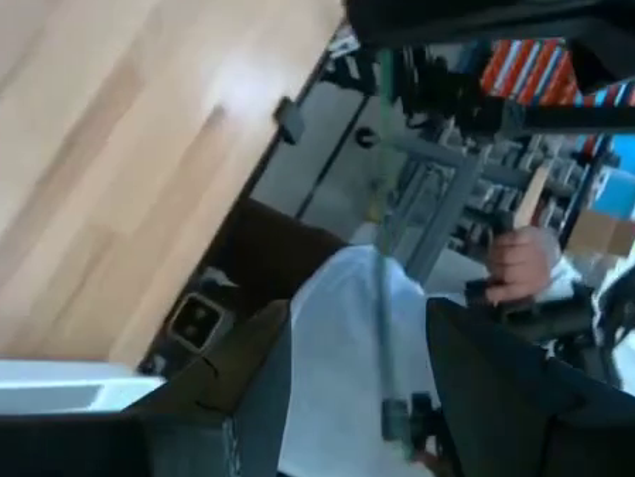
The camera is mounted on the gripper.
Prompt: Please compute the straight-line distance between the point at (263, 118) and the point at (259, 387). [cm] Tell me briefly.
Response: My estimate is 39.4 centimeters.

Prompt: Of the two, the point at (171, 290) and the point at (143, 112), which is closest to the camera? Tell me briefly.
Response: Should be the point at (143, 112).

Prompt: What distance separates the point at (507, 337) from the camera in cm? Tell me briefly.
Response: Close to 8.4 centimeters.

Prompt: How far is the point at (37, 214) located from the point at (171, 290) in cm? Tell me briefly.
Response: Straight line: 16.2 centimeters.

